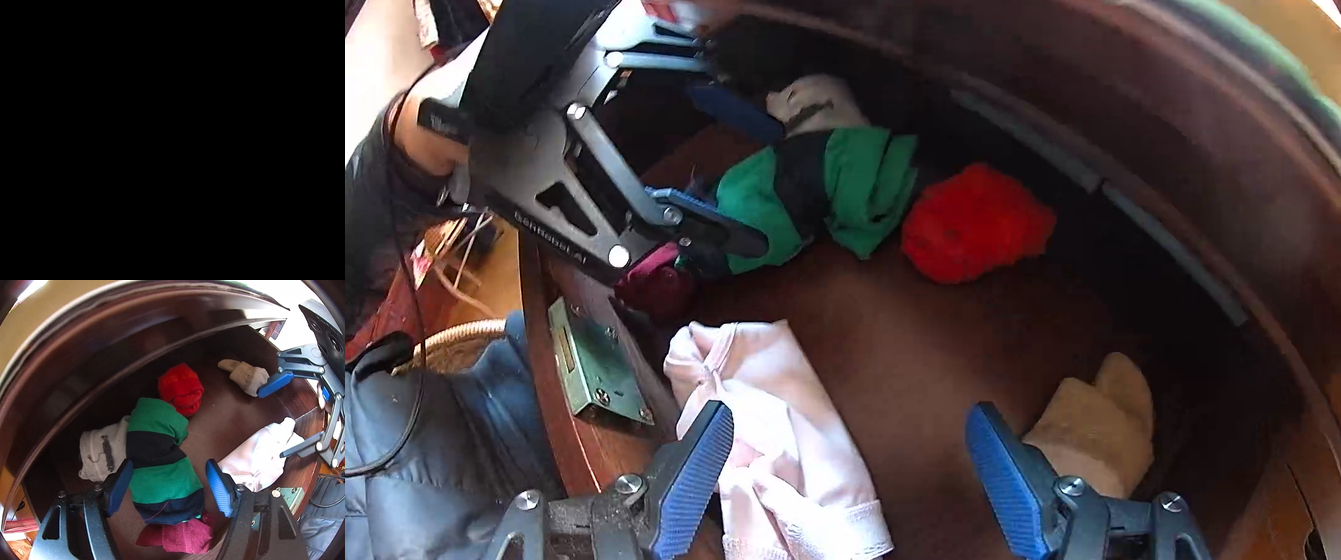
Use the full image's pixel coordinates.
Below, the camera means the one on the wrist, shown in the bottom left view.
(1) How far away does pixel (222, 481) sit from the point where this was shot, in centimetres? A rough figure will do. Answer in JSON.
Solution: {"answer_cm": 8}
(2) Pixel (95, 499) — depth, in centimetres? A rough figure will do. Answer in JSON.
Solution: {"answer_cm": 6}
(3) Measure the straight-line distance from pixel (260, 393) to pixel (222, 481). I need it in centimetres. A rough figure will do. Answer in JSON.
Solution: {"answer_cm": 10}
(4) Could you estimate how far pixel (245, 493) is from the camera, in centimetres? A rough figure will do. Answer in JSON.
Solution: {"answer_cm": 6}
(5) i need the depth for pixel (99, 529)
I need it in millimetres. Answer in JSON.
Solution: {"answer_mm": 39}
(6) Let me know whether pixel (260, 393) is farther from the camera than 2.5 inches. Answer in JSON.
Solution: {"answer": true}
